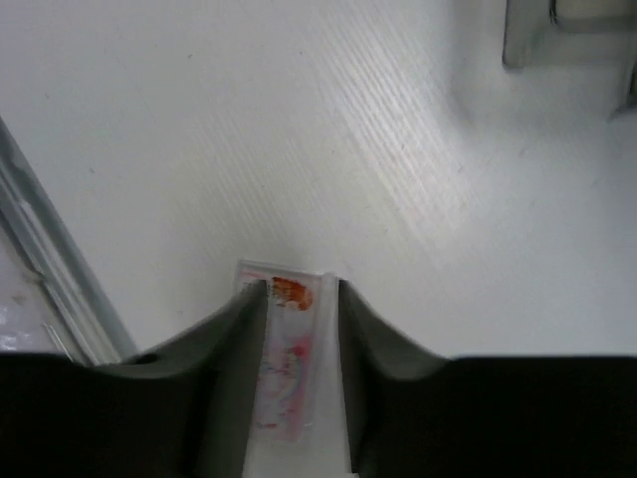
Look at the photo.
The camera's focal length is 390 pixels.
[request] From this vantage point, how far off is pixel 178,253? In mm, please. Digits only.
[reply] 259
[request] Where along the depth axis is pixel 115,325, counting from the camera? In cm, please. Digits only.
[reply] 26.5
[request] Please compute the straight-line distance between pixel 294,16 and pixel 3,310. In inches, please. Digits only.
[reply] 10.8
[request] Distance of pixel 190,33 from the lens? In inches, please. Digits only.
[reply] 9.7
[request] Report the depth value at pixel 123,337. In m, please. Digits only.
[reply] 0.266
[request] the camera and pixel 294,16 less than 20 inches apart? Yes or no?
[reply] yes
